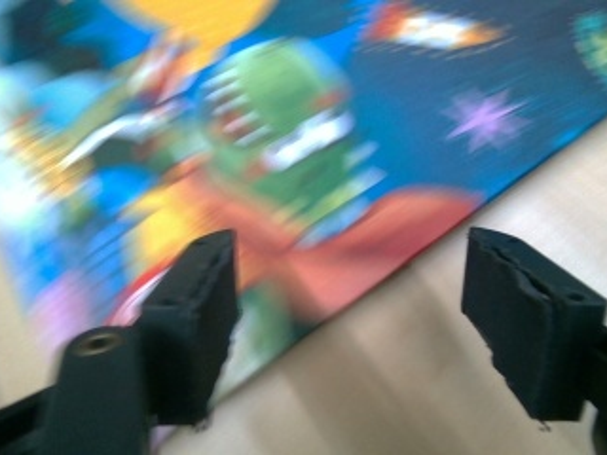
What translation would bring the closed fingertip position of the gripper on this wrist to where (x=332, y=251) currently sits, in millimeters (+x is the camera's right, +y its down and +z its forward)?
(-3, 1, 15)

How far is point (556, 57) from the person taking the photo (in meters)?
0.136

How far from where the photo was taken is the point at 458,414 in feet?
0.352

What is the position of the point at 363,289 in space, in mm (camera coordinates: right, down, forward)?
(18, 18, 122)

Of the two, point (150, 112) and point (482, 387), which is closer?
point (482, 387)

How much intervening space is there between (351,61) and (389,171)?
4.6 cm

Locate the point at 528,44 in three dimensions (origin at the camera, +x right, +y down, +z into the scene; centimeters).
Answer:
(7.8, -6.3, 13.9)

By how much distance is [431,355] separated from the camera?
0.113 m

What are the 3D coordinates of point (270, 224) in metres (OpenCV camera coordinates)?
(-0.010, -0.001, 0.133)

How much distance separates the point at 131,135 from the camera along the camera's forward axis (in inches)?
5.99

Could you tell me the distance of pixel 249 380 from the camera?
0.388ft

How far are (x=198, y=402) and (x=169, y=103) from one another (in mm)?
119

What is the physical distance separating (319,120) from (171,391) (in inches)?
4.01

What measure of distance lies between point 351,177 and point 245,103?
0.160 feet

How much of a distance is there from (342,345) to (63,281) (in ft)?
0.307

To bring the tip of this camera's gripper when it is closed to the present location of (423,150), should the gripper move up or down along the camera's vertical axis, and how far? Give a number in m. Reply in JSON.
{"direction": "up", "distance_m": 0.031}

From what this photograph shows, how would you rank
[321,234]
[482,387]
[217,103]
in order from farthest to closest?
[217,103]
[321,234]
[482,387]

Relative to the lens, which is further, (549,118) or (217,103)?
(217,103)

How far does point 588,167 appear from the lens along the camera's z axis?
4.83 inches

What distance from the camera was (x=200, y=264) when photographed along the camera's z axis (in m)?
0.078

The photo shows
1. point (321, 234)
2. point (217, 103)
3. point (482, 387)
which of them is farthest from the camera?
point (217, 103)

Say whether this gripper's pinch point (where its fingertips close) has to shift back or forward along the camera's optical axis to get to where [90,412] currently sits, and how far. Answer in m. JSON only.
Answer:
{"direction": "back", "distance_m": 0.063}

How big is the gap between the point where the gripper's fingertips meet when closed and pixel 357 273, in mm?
14

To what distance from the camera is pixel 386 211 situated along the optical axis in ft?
0.420

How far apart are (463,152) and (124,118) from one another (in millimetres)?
122

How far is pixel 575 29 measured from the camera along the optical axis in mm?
138

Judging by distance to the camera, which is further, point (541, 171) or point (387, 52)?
point (387, 52)
